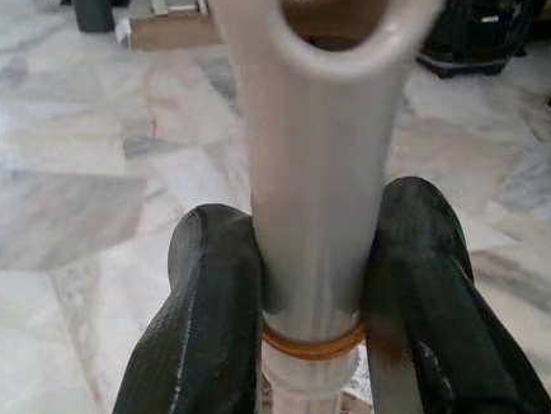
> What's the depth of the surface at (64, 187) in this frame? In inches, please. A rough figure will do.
47 in
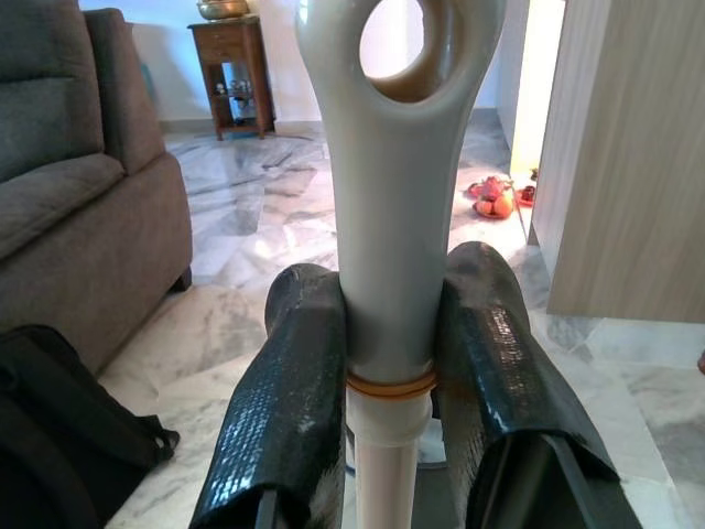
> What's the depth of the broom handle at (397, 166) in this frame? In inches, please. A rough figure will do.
3 in
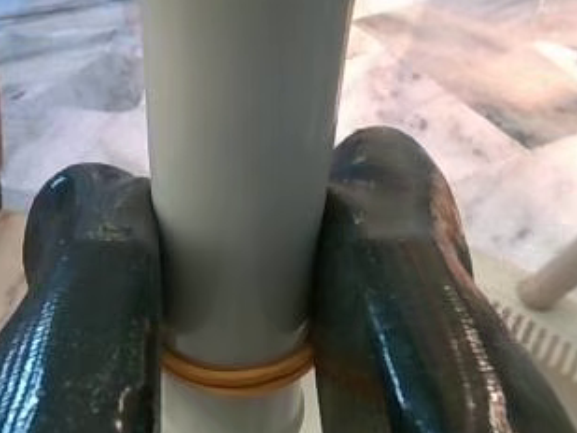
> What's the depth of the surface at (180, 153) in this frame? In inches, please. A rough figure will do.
3 in
